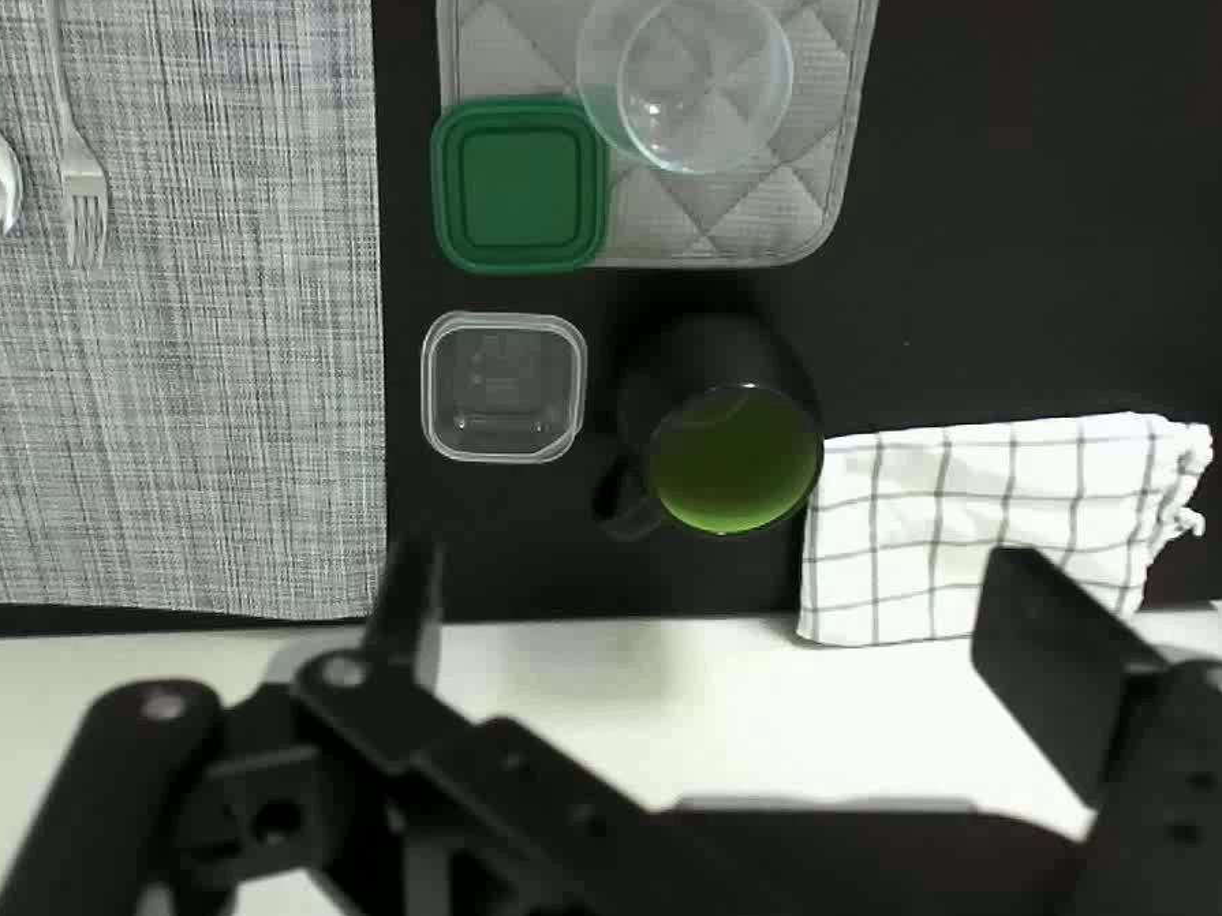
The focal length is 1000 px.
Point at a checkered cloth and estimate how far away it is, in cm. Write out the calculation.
Position in the image: (945, 519)
Opposite edges: (803, 544), (1195, 513)
Size in pixels = √((1195 - 803)² + (544 - 513)²) = 393 px
Actual size ≈ 24.3 cm
Distance from the camera = focal length × actual size / size in pixels = 1000 × 24.3 / 393 = 61.8 cm
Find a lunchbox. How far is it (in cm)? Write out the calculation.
Position in the image: (503, 389)
Opposite edges: (422, 386), (586, 390)
Size in pixels = √((586 - 422)² + (390 - 386)²) = 164 px
Actual size ≈ 9.3 cm
Distance from the camera = focal length × actual size / size in pixels = 1000 × 9.3 / 164 = 56.7 cm
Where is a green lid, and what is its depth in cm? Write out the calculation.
Position in the image: (518, 187)
Opposite edges: (517, 96), (523, 274)
Size in pixels = √((523 - 517)² + (274 - 96)²) = 178 px
Actual size ≈ 8.9 cm
Distance from the camera = focal length × actual size / size in pixels = 1000 × 8.9 / 178 = 50.0 cm
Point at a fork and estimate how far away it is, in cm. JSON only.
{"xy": [83, 193], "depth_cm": 52.6}
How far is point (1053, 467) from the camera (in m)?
0.599
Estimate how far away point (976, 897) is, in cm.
8.4
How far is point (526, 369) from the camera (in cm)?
56.1
